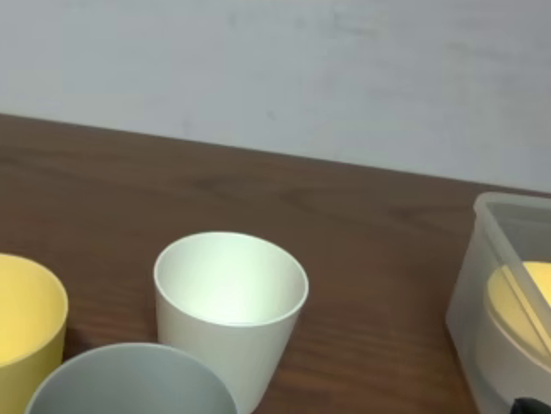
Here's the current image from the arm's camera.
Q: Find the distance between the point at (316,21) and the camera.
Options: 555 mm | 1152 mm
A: 555 mm
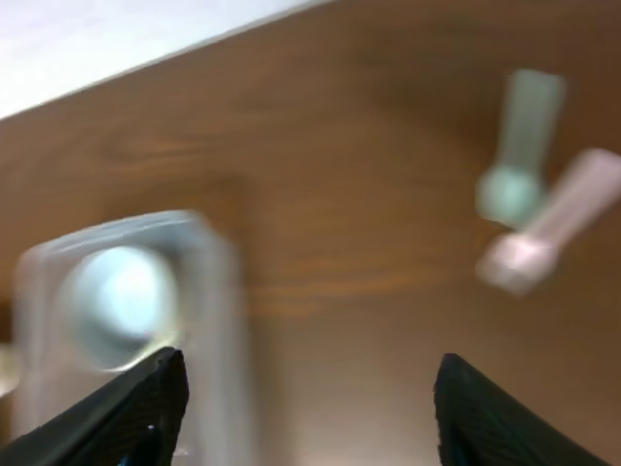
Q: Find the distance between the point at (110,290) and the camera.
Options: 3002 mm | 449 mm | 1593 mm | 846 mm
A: 449 mm
